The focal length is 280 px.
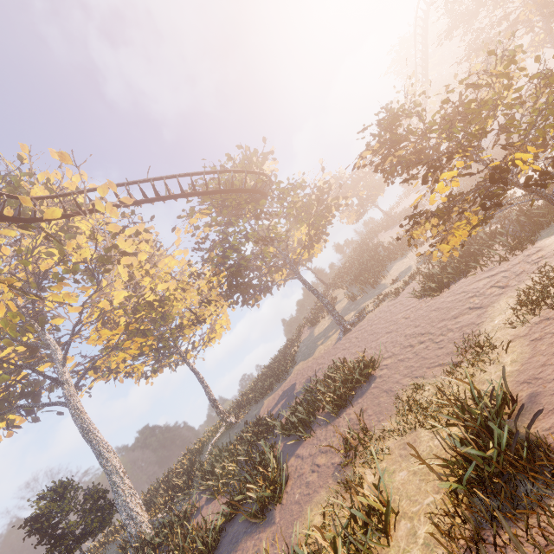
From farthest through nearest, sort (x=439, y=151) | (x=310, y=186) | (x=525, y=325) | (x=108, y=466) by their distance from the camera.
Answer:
1. (x=310, y=186)
2. (x=108, y=466)
3. (x=439, y=151)
4. (x=525, y=325)

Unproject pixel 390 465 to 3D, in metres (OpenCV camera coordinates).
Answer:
(3.13, 5.18, 7.62)

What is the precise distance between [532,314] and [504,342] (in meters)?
1.20

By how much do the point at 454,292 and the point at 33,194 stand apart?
1330 inches

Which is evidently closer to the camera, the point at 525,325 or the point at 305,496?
the point at 525,325

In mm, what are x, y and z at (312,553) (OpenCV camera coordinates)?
(788, 6217, 6227)

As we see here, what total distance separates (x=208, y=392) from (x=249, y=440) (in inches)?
483

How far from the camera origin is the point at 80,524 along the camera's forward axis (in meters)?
18.0

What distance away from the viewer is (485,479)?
487cm

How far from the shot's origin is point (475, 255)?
13.4 meters

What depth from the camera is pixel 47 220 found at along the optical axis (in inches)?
726

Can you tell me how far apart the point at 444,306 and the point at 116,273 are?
24194 millimetres

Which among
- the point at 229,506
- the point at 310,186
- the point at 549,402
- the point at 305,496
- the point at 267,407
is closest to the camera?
the point at 549,402

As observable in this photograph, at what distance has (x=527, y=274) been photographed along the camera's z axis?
10.2 m

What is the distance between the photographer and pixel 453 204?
8258 millimetres

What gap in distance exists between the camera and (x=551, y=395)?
5.51m

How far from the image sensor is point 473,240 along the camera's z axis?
1548cm

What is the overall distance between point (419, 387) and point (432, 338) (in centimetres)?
279

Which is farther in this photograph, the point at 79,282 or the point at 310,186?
the point at 310,186

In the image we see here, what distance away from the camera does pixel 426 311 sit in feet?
45.5

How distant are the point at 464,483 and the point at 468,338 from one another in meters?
6.56

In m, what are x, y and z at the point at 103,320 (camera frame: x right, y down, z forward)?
(-18.91, 4.76, 30.19)

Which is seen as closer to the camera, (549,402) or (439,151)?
(549,402)
